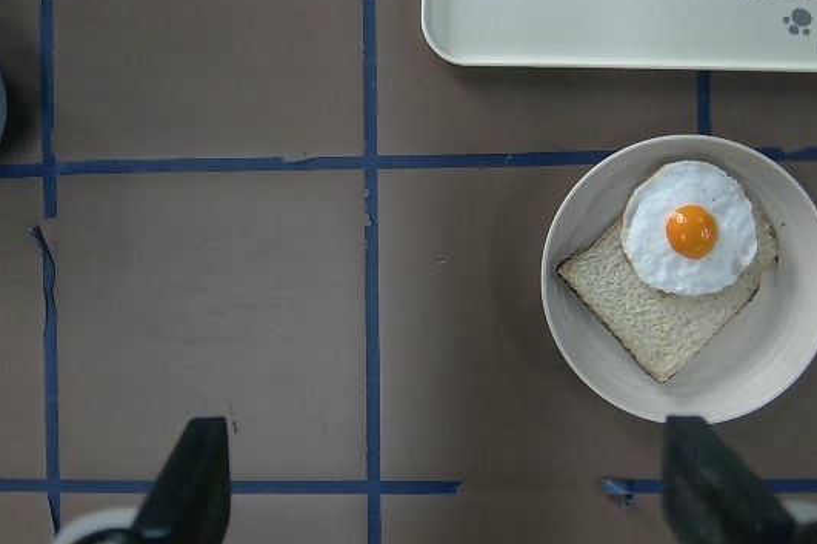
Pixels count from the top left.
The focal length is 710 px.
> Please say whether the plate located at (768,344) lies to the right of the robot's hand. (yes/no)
yes
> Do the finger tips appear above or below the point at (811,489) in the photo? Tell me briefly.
In the photo, the finger tips are above the point at (811,489).
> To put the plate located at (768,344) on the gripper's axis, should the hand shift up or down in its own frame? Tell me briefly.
It's down.
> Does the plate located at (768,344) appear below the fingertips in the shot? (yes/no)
No.
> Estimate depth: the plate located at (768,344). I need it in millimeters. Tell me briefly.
It's 501 millimetres away.
